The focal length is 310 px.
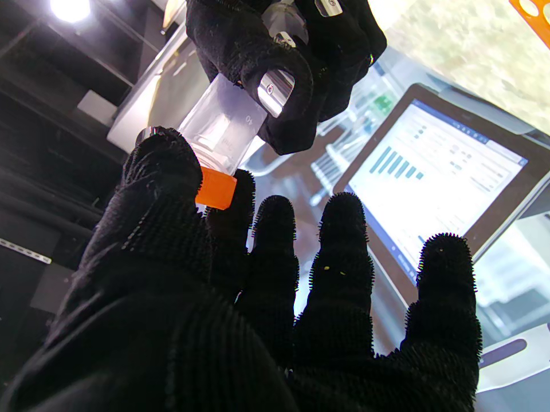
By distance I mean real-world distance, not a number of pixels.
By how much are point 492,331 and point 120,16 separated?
5.07 m

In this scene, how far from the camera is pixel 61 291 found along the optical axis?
2003 millimetres

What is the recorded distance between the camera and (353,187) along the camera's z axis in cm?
83.3

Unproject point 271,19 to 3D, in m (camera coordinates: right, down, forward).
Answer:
(-0.002, -0.092, 0.153)

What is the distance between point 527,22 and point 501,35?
187 mm

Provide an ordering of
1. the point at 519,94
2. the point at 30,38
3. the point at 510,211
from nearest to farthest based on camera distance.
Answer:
the point at 519,94, the point at 510,211, the point at 30,38

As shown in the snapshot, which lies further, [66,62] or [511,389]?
[66,62]

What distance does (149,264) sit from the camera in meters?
0.07

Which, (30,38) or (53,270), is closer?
(53,270)

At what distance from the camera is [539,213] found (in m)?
0.57

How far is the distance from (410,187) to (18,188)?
2.65 meters

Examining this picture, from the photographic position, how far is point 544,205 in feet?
1.87

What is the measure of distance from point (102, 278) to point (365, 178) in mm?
813

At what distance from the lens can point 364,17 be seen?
0.16 metres

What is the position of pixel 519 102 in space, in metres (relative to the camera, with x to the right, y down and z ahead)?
(0.366, -0.156, 0.491)

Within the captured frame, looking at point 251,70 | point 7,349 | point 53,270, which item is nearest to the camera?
point 251,70

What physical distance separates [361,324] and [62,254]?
8.421 feet

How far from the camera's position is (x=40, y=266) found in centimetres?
199.0

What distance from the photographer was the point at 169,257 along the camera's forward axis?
0.07 metres

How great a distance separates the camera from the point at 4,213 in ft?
6.62

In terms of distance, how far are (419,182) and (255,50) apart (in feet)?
2.29

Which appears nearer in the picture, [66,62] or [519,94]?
[519,94]

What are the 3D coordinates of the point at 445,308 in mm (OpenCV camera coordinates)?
(62, 38, 119)
